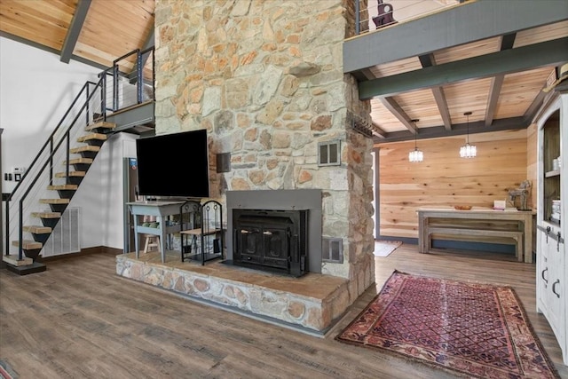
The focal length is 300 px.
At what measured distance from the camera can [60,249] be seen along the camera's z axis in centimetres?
538

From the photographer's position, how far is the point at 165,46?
4.35 m

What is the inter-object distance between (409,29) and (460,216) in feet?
12.0

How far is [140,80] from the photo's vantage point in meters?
4.91

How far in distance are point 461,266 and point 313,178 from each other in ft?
9.78

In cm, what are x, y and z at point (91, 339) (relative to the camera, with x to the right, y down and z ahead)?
(-156, 121, 240)

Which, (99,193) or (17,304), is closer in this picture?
(17,304)

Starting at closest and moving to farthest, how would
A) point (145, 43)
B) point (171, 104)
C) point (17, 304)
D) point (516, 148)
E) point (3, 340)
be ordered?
1. point (3, 340)
2. point (17, 304)
3. point (171, 104)
4. point (516, 148)
5. point (145, 43)

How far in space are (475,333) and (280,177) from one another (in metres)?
2.26

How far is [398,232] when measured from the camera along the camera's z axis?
21.3 feet

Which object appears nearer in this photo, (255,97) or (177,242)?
(255,97)

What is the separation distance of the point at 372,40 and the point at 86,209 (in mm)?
5832

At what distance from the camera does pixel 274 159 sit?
337cm

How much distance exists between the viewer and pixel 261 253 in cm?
321

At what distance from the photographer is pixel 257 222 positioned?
3.22 metres

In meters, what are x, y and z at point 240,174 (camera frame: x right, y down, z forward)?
(-0.54, -0.18, 3.62)

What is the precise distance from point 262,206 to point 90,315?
199cm

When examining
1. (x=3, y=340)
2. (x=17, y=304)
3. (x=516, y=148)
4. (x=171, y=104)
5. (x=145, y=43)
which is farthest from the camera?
(x=145, y=43)

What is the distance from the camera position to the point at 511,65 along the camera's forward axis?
2547 millimetres

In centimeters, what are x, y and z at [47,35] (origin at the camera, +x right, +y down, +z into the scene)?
(-427, -279, 535)

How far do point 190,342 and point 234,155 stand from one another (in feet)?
6.89

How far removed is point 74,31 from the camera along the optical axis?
534 centimetres
